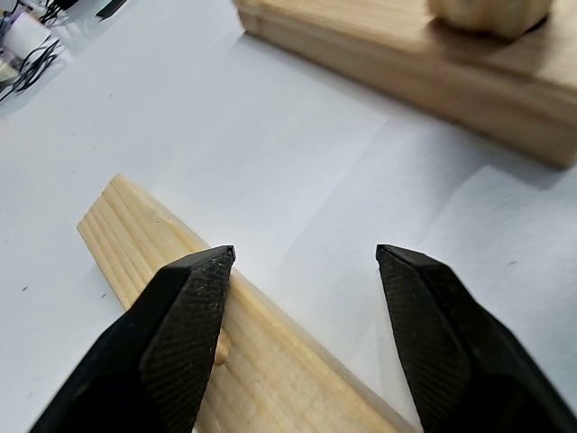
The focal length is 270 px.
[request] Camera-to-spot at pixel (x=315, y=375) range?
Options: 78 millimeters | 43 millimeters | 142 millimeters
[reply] 78 millimeters
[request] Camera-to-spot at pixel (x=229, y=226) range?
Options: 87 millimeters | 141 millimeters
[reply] 141 millimeters
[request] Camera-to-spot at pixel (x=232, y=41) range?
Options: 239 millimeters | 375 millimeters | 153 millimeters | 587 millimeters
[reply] 239 millimeters
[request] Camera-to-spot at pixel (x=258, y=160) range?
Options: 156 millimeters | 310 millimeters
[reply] 156 millimeters
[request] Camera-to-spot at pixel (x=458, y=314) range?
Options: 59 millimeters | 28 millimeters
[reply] 59 millimeters
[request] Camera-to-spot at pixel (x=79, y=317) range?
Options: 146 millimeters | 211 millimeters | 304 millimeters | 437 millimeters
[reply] 146 millimeters
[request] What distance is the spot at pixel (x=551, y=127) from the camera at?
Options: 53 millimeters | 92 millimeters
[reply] 92 millimeters
